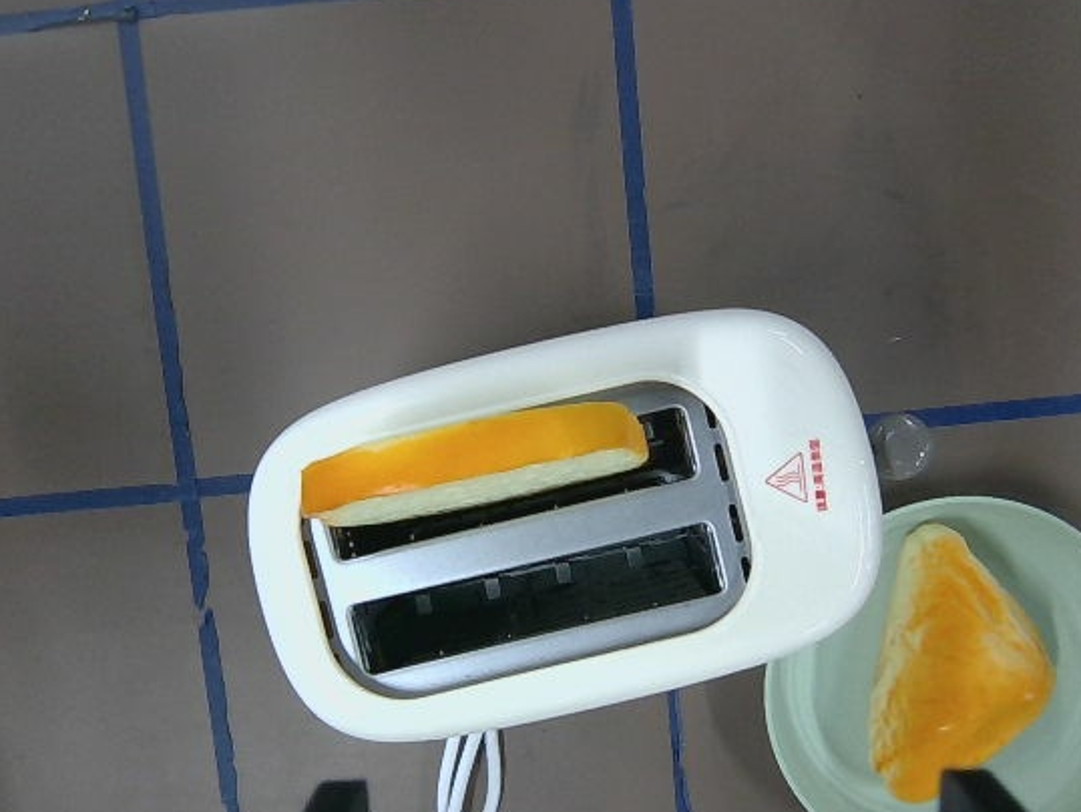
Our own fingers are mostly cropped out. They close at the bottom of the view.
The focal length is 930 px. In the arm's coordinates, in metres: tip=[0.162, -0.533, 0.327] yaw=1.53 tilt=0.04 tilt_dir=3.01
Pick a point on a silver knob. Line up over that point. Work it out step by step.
Silver knob: at (905, 441)
Spot straight below the gripper: (612, 586)
Error right in the picture: about 0.109 m
Error up in the picture: about 0.051 m
Picture right, in the arm's axes = (cos(yaw), sin(yaw)) = (cos(1.53), sin(1.53)) = (0.041, 0.999)
Picture up, in the arm's axes = (-sin(yaw), cos(yaw)) = (-0.999, 0.041)
Move = error right * picture right + error up * picture up = 0.109 * (0.041, 0.999) + 0.051 * (-0.999, 0.041) = (-0.046, 0.111) m
Goal = tip + move = (0.162, -0.533) + (-0.046, 0.111) = (0.116, -0.422) m
Distance to move = sqrt((-0.046)^2 + 0.111^2) = 0.120 m
Lined up to begin with (within 0.02 m)? 0.120 >= 0.02, so no
